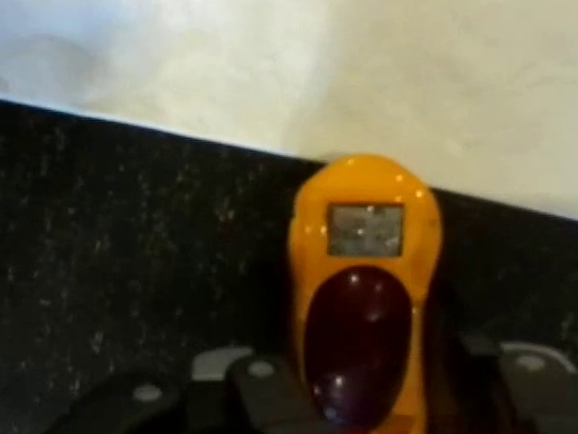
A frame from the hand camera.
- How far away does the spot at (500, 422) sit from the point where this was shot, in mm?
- About 123 millimeters.
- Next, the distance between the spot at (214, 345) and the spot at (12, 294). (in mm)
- Approximately 45 millimeters.
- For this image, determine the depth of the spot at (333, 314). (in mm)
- The depth is 155 millimeters.
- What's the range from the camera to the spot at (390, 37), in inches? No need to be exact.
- The depth is 6 inches.
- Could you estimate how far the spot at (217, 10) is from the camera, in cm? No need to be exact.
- The depth is 15 centimeters.
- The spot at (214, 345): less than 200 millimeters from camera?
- Yes
